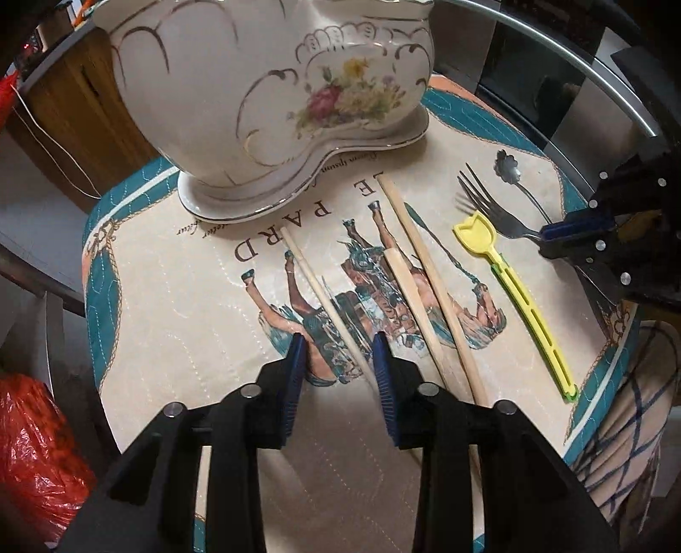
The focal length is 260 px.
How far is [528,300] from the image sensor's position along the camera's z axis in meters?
0.124

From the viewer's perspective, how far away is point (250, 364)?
0.123 metres

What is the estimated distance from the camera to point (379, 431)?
109mm

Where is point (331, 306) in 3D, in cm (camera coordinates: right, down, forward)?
(-0.3, 1.4, 13.2)

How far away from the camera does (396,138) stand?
0.149 meters

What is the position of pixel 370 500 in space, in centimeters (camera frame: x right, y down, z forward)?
(1.6, 11.0, 9.4)

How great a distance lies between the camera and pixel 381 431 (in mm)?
109

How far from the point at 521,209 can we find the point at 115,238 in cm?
31.0

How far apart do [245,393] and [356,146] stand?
0.475 ft

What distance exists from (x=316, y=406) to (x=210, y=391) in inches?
2.23

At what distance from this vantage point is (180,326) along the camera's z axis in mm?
129

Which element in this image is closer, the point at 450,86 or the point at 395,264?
the point at 395,264

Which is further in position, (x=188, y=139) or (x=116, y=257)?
(x=116, y=257)

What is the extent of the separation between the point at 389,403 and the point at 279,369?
43 mm

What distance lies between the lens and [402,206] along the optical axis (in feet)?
0.507

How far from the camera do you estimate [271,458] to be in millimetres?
104

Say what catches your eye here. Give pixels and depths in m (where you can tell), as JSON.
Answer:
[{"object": "single wooden chopstick", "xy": [315, 285], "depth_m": 0.137}, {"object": "red plastic bag", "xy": [38, 451]}, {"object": "white floral ceramic utensil holder", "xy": [273, 85], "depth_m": 0.076}]

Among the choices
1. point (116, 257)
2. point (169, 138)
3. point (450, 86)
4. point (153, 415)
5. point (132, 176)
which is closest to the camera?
point (169, 138)
